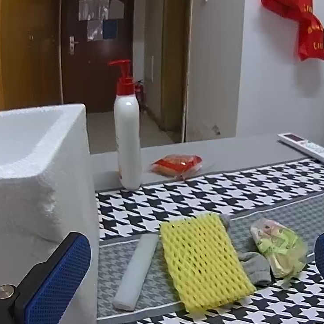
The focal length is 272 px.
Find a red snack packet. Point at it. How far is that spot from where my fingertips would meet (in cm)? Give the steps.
Where the fingertips would meet: pixel (201, 224), depth ≈ 13.1 cm
Red snack packet: pixel (178, 165), depth ≈ 46.3 cm
Ahead = object depth − fingertip depth = 46.3 − 13.1 = 33.2 cm
Right of the fingertips ≈ -4.0 cm
Down from the fingertips ≈ -1.5 cm
Total distance = √(ahead² + right² + down²) = √(33.2² + (-4.0)² + (-1.5)²) = 33.5 cm
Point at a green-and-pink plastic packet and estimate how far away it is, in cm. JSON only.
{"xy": [278, 245], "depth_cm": 27.3}
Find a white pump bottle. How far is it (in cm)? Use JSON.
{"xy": [128, 139], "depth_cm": 38.5}
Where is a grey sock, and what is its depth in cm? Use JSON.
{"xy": [255, 265], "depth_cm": 25.8}
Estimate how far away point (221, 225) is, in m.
0.294
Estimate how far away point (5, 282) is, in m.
0.140
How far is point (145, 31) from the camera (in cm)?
337.8
